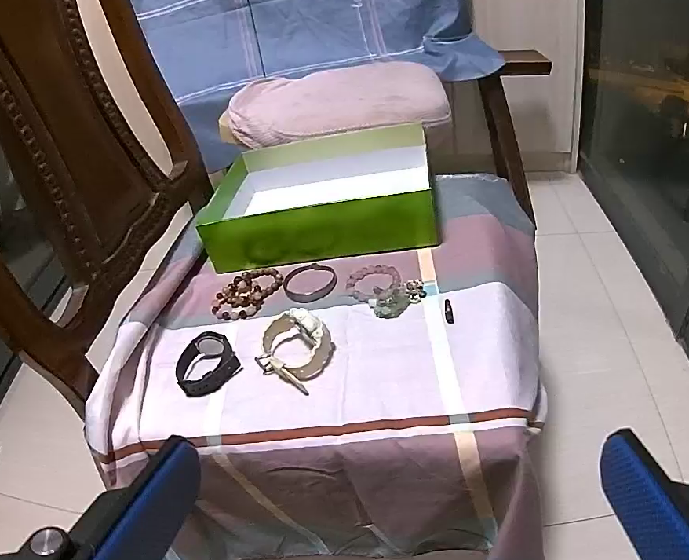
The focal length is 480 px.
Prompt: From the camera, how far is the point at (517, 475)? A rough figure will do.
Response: 13 inches.

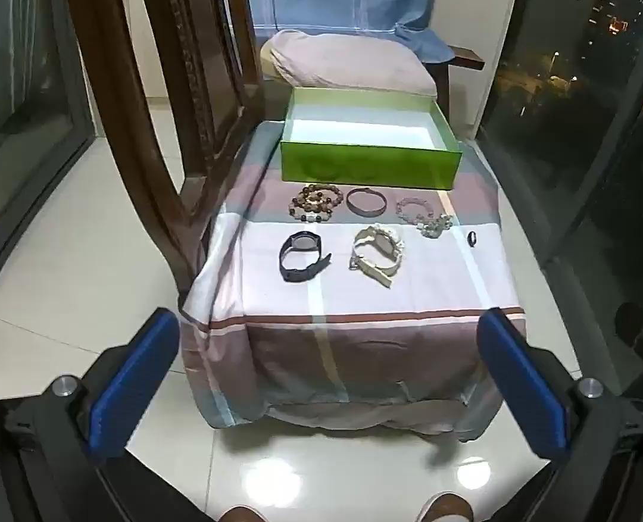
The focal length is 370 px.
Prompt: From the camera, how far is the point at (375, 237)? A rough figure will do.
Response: 18 inches.

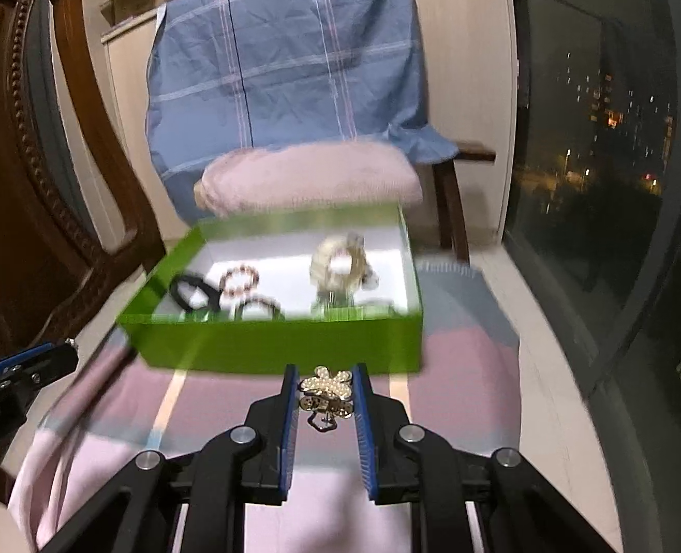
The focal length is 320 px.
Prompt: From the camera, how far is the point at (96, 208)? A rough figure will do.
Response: 39 inches.

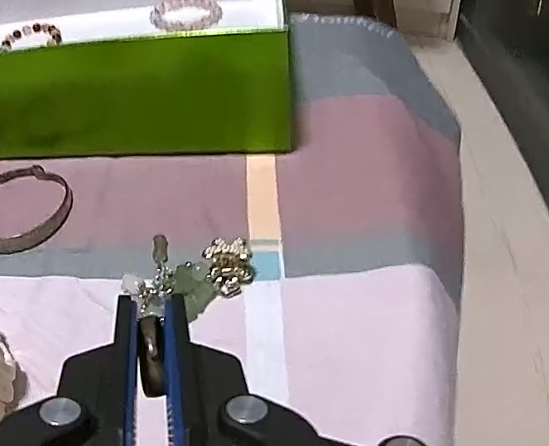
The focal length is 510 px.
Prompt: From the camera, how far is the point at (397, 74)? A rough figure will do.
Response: 13 inches.

